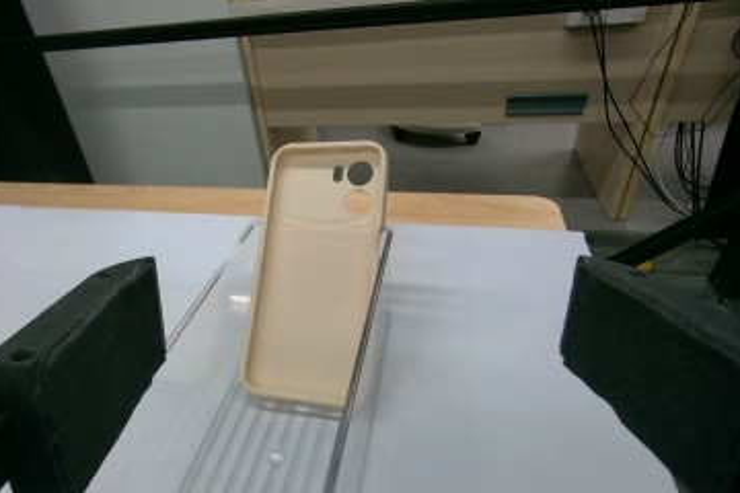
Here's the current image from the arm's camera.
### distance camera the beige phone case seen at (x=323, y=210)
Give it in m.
The beige phone case seen at (x=323, y=210) sits about 0.299 metres away.

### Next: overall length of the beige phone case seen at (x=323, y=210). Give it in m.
0.167 metres end to end.

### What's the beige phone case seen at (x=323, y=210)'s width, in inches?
I'd put it at 3.1 inches.

